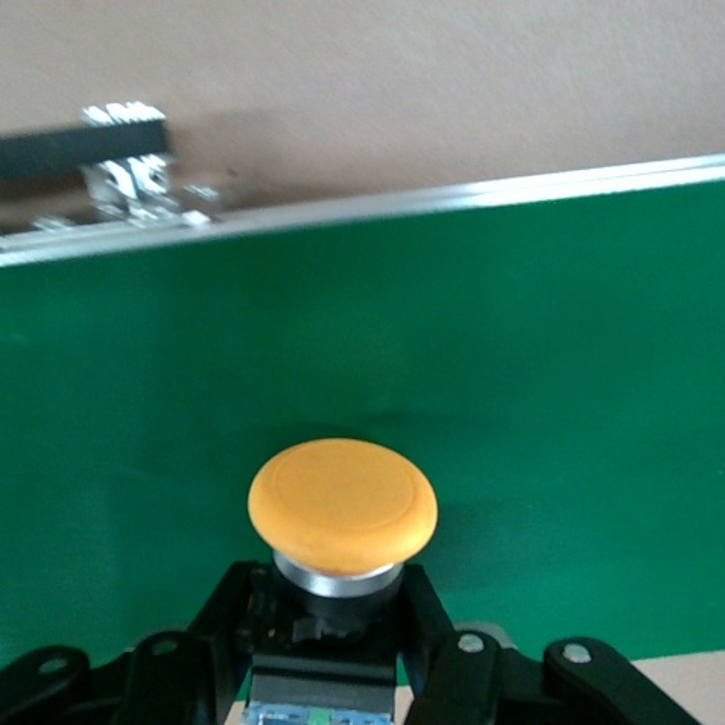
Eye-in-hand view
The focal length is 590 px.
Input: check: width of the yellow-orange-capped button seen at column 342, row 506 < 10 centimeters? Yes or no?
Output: yes
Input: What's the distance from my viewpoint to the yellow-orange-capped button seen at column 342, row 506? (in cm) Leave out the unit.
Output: 12.0
